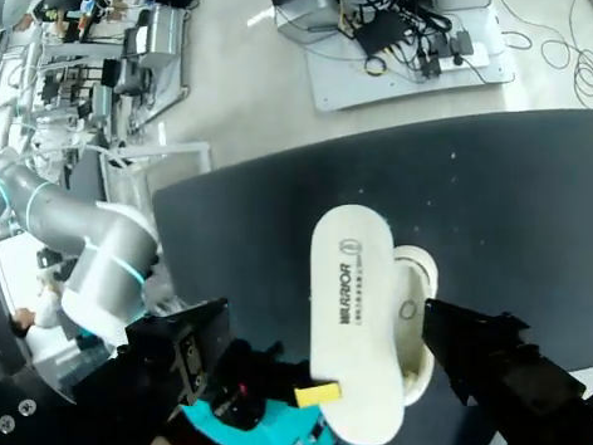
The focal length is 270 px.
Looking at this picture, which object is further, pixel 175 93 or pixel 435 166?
pixel 175 93

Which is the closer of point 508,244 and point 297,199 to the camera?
point 508,244

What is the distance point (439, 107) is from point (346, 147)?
0.756 m

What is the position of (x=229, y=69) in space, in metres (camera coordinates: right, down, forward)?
(-0.406, -0.861, 1.307)

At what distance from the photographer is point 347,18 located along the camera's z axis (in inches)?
29.67

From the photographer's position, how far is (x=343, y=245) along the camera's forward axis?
0.200 meters

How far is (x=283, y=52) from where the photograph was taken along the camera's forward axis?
1.103m

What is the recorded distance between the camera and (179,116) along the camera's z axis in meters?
1.629

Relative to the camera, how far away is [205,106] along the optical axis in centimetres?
146.3

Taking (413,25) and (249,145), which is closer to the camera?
(413,25)

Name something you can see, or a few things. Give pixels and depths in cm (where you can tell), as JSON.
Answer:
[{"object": "insole", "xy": [356, 332], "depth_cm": 19.9}, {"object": "shoe", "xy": [421, 324]}]

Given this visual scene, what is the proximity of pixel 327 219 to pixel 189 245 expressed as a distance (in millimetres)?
460

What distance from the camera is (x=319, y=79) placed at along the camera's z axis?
3.221 feet

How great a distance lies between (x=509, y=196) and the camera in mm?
229

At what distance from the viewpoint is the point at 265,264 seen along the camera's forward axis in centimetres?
45.0

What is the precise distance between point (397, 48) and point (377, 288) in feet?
3.133

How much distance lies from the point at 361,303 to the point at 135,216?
291mm

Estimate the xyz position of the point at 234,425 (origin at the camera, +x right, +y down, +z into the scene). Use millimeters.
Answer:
(-78, 232, 234)
